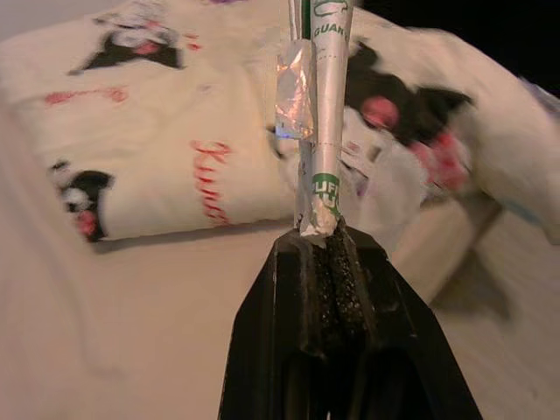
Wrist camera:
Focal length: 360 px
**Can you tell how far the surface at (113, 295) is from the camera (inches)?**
17.1 inches

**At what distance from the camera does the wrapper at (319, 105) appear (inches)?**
4.0 inches

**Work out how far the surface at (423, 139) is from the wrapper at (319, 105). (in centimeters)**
36.3 centimeters

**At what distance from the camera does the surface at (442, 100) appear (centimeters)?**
42.8 centimeters

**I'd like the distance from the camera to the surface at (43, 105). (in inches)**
24.1 inches

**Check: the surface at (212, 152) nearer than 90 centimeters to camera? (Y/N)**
Y

